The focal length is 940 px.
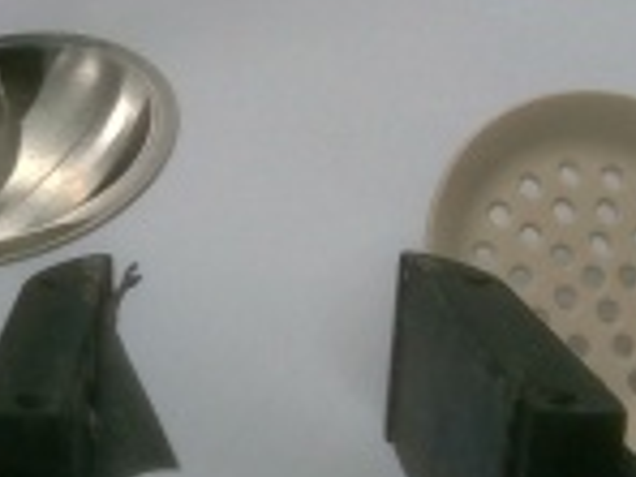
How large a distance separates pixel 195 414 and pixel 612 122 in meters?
0.15

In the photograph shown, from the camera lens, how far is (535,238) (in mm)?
275

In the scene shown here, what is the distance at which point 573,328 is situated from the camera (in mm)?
269

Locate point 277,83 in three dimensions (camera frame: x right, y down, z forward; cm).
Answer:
(-1.8, -6.3, 38.7)

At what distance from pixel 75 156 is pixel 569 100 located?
0.572ft

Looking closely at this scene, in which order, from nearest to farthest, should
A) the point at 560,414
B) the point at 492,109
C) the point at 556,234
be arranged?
the point at 560,414 → the point at 556,234 → the point at 492,109

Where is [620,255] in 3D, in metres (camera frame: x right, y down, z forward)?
(0.083, 0.005, 0.278)

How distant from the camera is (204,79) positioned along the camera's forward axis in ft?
1.28

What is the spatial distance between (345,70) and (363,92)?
0.02 metres

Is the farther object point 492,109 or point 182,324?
point 492,109

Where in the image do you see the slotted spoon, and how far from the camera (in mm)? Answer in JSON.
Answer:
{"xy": [620, 264], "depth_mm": 277}

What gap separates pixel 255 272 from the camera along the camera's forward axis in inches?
12.29

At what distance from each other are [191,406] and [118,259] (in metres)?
0.07

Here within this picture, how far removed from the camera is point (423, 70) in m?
0.39

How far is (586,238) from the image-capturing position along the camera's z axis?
27.7cm

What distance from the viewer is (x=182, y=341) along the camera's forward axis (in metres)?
0.29

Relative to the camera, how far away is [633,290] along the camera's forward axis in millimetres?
276
